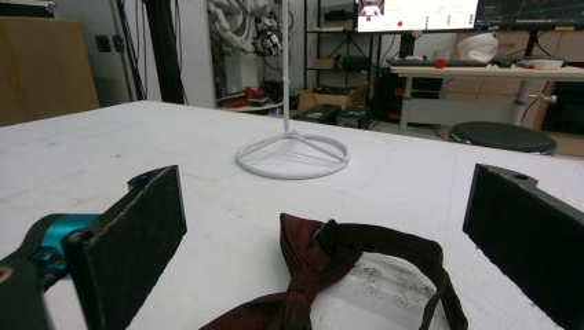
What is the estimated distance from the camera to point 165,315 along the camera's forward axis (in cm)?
15.9

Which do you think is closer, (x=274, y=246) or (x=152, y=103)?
(x=274, y=246)

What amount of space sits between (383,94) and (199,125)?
6.504ft

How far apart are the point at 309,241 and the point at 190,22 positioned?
259.8cm

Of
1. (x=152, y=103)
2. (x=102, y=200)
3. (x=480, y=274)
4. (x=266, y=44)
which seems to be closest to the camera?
(x=480, y=274)

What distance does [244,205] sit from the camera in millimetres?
262

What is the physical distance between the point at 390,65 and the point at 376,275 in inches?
58.90

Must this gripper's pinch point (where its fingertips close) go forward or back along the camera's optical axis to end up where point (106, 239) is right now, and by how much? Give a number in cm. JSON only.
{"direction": "back", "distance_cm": 5.6}

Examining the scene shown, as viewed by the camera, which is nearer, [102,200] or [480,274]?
[480,274]

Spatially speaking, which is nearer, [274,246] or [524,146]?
[274,246]

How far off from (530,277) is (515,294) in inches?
5.05

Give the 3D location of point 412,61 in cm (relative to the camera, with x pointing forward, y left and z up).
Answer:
(152.6, -61.9, 53.1)

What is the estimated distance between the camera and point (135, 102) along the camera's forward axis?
0.694 m

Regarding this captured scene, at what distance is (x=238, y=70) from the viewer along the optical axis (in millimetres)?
3173

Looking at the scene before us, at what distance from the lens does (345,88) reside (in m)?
2.669

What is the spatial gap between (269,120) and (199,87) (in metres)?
2.258

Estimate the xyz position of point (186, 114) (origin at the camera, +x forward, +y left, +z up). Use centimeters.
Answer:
(57.4, 20.1, 9.6)

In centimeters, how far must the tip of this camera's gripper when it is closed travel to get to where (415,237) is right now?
8.8

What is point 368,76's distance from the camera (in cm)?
281.7

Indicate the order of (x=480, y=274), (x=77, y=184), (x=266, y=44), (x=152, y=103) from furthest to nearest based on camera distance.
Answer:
(x=266, y=44) → (x=152, y=103) → (x=77, y=184) → (x=480, y=274)

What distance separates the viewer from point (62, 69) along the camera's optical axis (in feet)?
5.444

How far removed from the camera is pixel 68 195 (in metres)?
0.278

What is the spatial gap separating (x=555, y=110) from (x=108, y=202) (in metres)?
2.255

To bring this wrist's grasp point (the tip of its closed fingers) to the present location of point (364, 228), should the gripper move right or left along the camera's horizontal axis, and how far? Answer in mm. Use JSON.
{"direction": "right", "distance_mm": 36}

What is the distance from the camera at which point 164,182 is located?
0.264ft

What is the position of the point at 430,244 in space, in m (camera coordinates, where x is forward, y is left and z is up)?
(0.161, -0.075, -0.043)

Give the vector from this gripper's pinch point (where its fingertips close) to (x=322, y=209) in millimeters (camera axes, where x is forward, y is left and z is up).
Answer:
(145, -18, -32)
